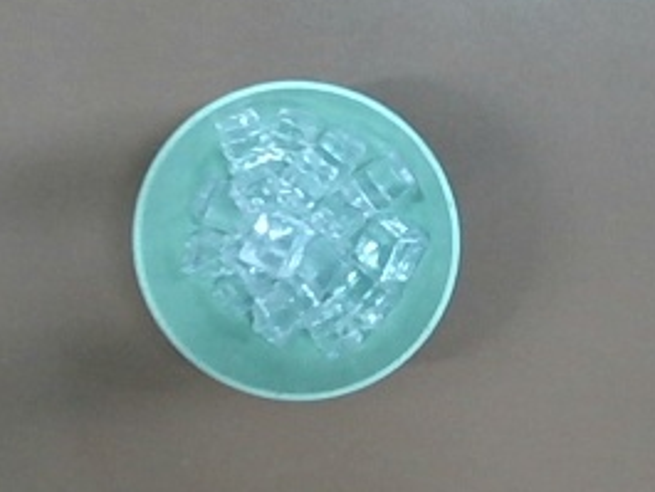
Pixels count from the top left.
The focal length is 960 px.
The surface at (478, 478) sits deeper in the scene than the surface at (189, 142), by 0.073 metres.
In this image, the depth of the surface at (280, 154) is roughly 0.414 metres.
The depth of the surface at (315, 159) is 0.413 metres.
